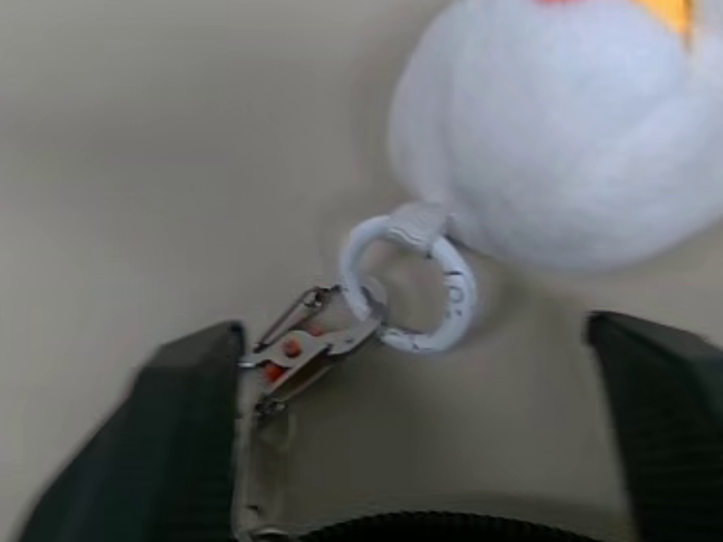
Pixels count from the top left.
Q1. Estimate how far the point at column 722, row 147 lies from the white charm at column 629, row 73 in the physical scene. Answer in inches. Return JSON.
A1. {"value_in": 0.6}

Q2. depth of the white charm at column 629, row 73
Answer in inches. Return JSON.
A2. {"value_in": 3.5}

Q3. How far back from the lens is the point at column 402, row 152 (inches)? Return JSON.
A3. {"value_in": 4.5}

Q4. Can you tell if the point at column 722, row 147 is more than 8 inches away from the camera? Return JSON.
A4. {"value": false}

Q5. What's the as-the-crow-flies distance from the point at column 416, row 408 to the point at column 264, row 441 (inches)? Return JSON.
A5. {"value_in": 0.9}

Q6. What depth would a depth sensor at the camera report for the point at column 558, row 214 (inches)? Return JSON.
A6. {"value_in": 3.7}

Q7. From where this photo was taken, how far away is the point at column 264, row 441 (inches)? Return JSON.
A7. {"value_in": 4.3}

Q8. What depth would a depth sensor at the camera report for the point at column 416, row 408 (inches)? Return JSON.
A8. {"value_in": 4.3}

